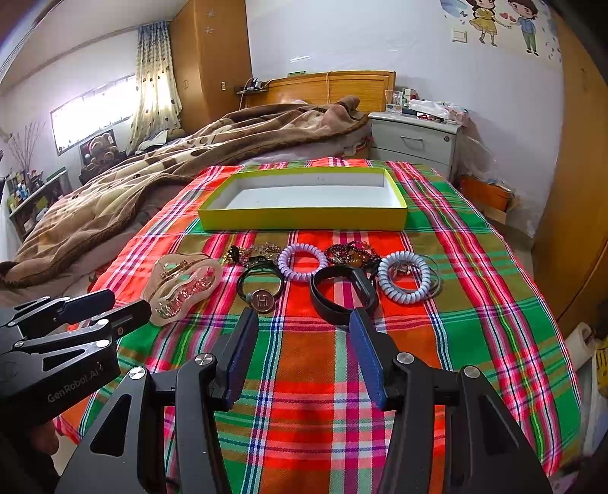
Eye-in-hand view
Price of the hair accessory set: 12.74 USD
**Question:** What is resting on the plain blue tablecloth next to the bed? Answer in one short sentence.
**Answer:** The tablecloth is not plain blue but a red and green plaid, and it holds a shallow box and some hair accessories.

**Question:** distance camera the black wristband seen at <342, 295>
(in cm) Reply in plain English.
**Answer:** The black wristband seen at <342, 295> sits about 21.0 cm away.

**Question:** What's the straight distance from the point at <237, 100> over to the empty yellow box seen at <304, 220>, in cm? Reply in plain English.
**Answer:** Just about 217.0 cm.

**Question:** From the black wristband seen at <342, 295>, how far is the point at <215, 365>, in cm? Reply in plain English.
**Answer:** 15.2 cm

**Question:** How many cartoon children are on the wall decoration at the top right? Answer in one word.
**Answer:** Two

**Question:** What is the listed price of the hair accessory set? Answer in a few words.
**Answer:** 12.74 USD

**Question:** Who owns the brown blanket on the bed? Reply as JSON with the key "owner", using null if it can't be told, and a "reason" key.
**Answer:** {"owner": null, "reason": "The photo can't show who owns the blanket."}

